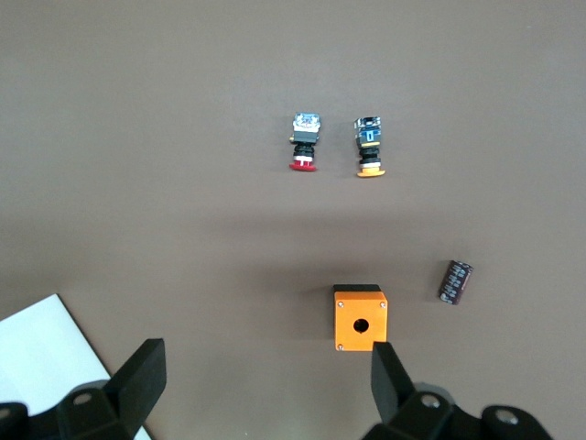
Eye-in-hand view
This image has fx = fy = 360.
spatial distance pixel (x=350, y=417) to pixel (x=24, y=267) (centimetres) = 59.6
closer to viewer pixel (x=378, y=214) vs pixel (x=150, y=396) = pixel (x=150, y=396)
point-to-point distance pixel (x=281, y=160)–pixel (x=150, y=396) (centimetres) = 42.1
